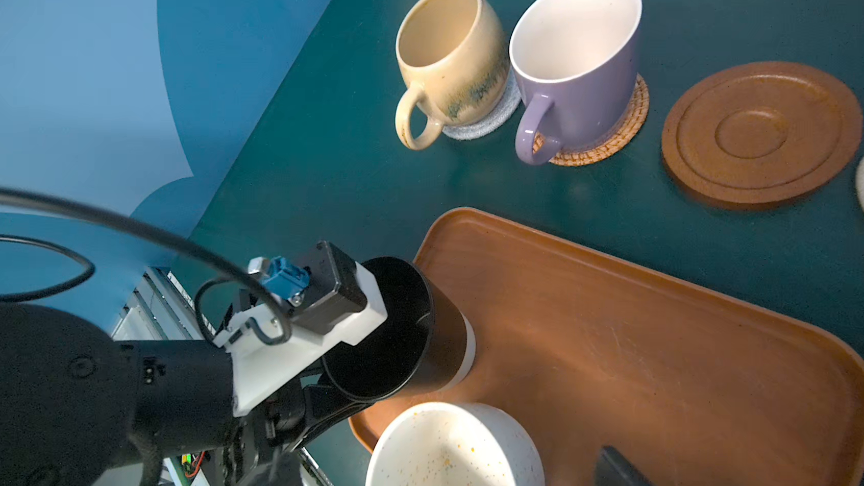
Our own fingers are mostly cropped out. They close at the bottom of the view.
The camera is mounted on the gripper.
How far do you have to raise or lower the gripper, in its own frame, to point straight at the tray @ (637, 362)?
Down 7.2 cm
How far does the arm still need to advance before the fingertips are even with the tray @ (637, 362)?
12.5 cm
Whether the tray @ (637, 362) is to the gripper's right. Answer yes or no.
Yes
